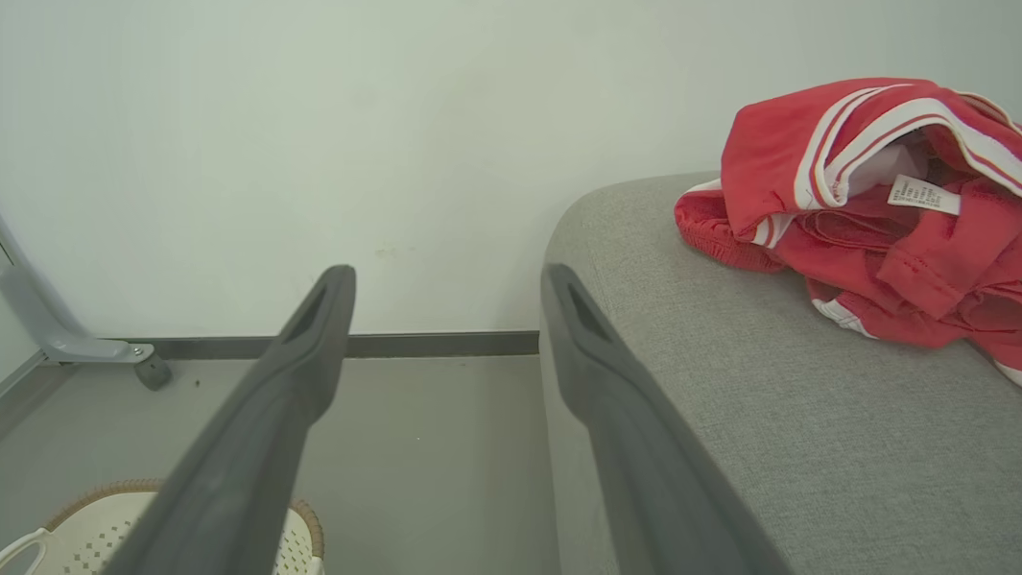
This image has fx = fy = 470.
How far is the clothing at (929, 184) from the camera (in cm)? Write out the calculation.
Actual size ≈ 14.1 cm
Endpoints: (868, 336), (967, 94)
Apparent size = √((967 - 868)² + (336 - 94)²) = 261 px
Distance = focal length · actual size / apparent size = 470 · 14.1 / 261 = 25.4 cm
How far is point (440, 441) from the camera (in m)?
0.668
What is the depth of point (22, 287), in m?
0.758
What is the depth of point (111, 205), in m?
0.707
